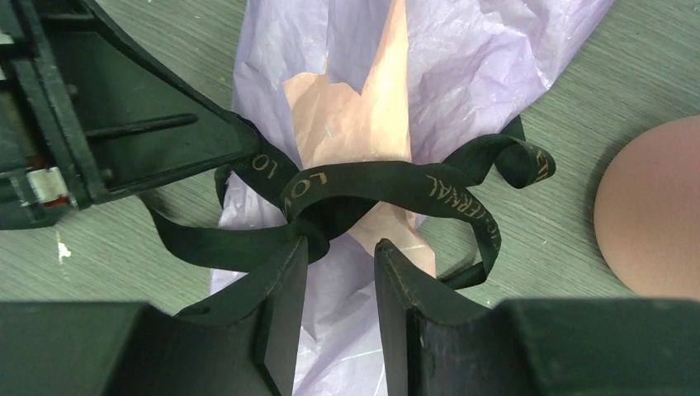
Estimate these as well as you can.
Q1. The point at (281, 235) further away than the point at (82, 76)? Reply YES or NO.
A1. YES

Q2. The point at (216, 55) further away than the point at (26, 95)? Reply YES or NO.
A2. YES

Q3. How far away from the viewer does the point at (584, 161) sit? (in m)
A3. roughly 0.238m

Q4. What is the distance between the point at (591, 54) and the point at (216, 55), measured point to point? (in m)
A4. roughly 0.254m

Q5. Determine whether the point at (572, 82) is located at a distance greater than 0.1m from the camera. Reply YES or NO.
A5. YES

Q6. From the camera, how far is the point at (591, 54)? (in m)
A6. roughly 0.237m

